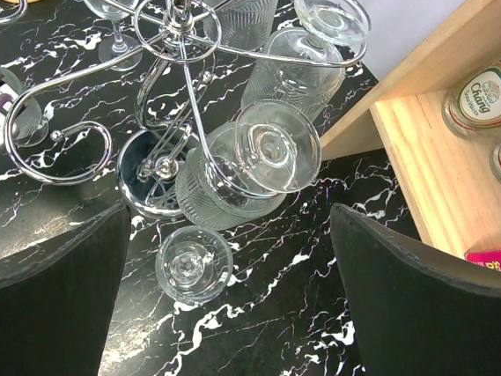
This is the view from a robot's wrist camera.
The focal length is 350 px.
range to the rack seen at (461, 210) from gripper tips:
309 millimeters.
